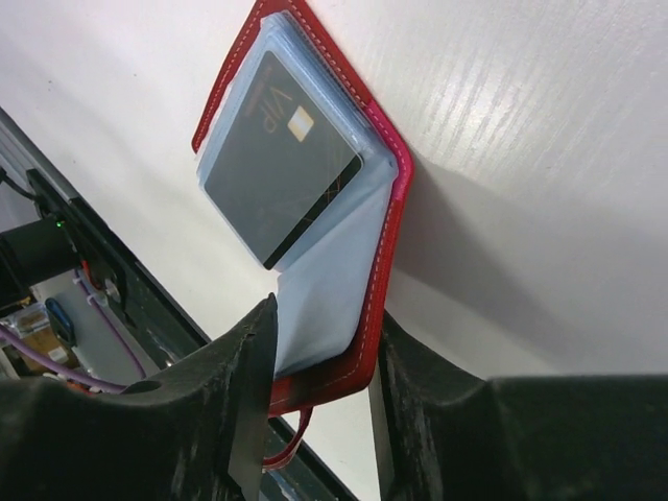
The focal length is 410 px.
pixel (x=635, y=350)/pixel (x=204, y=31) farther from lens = Pixel (x=204, y=31)
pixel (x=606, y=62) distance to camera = 9 cm
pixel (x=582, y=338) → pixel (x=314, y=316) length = 9 cm
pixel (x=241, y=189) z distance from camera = 19 cm
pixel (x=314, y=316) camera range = 14 cm
